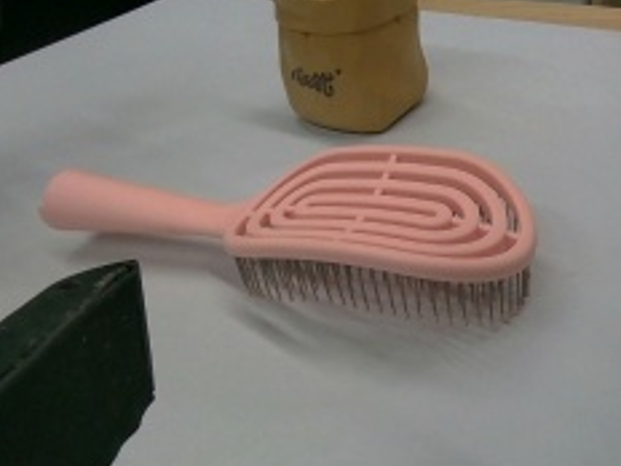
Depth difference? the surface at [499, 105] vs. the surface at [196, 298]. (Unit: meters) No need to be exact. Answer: 0.07
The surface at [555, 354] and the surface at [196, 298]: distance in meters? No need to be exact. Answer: 0.14
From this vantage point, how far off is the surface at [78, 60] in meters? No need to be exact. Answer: 0.57
